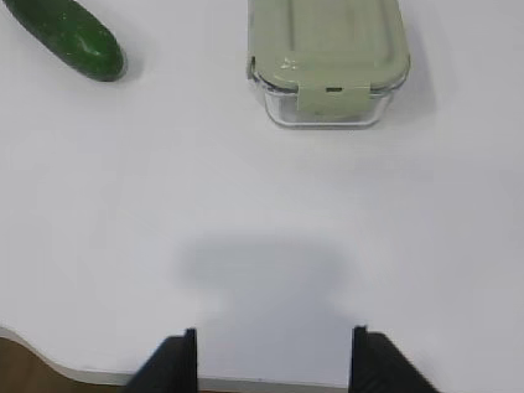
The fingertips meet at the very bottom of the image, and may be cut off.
how far from the cucumber are the gripper tips right now
Give it in cm. Just the number.
40.0
pointing at the lunch box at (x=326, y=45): required horizontal and vertical move
Give it in cm. Just the number. Count right and down as positive.
[4.2, -2.8]
How much more must the gripper move forward for its fingers to be level with the lunch box in cm? Just the number.
31.8
